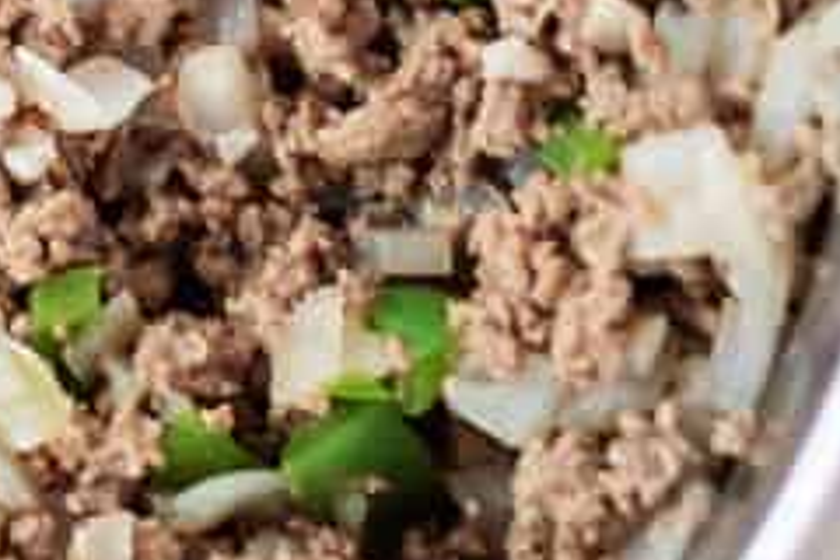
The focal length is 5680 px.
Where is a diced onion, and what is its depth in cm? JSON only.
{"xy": [712, 236], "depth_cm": 52.8}
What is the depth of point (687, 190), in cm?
53.2
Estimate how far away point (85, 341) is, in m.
0.571
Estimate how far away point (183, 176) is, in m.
0.576
